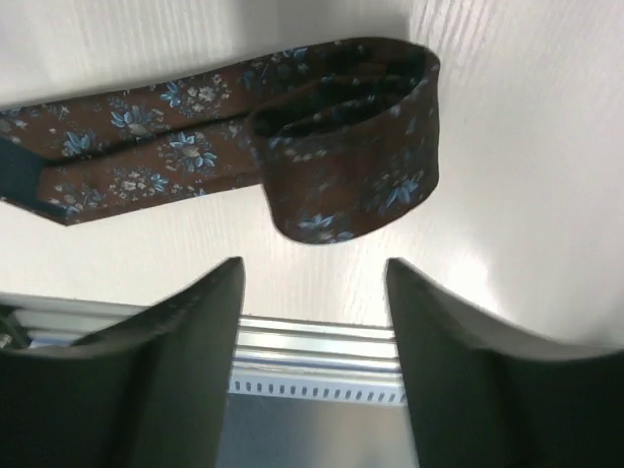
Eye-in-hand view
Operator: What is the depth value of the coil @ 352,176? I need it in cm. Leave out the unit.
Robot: 16.2
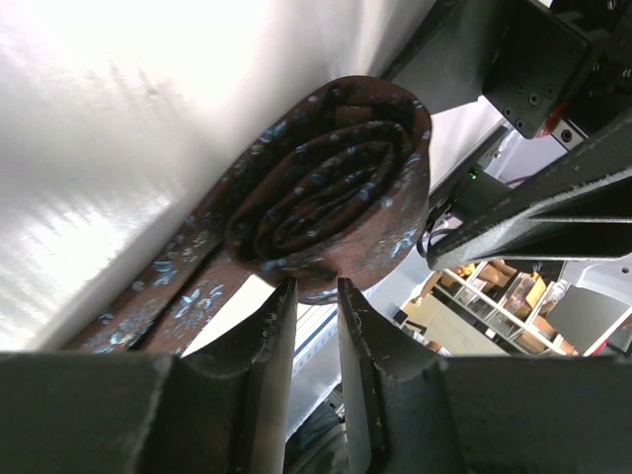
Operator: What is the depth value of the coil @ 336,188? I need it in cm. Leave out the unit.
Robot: 13.7
